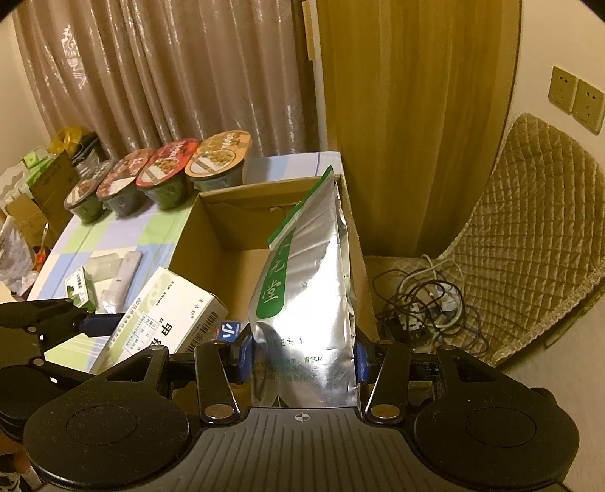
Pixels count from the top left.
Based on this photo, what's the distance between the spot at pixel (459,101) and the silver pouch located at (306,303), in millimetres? 704 millimetres
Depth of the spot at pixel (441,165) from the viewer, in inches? 26.9 inches
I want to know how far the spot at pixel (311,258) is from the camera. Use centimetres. 12.7 centimetres
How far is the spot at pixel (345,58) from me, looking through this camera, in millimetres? 490 millimetres
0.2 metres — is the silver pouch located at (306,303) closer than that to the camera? yes
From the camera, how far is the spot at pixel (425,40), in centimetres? 43.4 centimetres
